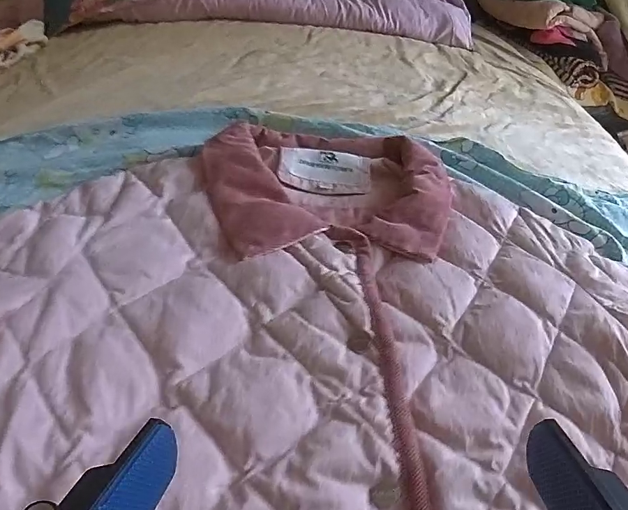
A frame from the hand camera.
Quick one: pixel x=501, y=47 or the bed near x=280, y=67, which is farther out from the camera?

I'd go with pixel x=501, y=47.

Which one is more distant from the lens: pixel x=571, y=448 or pixel x=560, y=68?

Pixel x=560, y=68 is deeper.

how far away is pixel x=433, y=63 from the camera in this shot

It's 872 mm away.

Checking: how far is pixel x=81, y=289 from my camera right now?

263 mm.

How far do you reckon pixel x=560, y=68 is from the bed near x=280, y=67?

1137 mm

I'd like the distance from the camera to pixel x=215, y=284.

It's 289 mm away.

How far into the scene is pixel x=571, y=226, counting from the camera?

About 448 mm from the camera.

Distance of pixel x=501, y=47 relative to pixel x=215, y=284?

Around 1261 mm, point to point.

